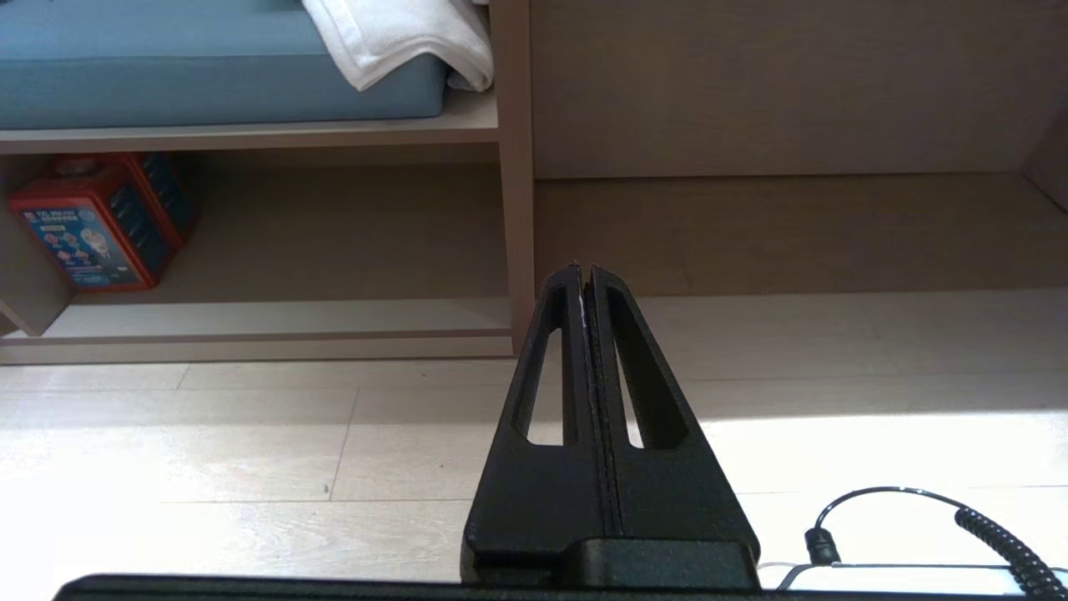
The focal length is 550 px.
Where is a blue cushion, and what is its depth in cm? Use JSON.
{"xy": [113, 63], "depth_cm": 60.0}
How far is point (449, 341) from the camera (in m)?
0.898
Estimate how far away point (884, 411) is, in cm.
84.5
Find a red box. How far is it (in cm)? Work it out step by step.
Pixel: (83, 214)
Edge pixels: (55, 262), (140, 192)
Span in the image = sqrt((140 - 55)**2 + (262 - 192)**2) = 110 px
Real span ~ 17.5 cm
Distance = focal length * real span / span in the image = 550 * 17.5 / 110 = 87.5 cm
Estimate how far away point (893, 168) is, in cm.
125.8
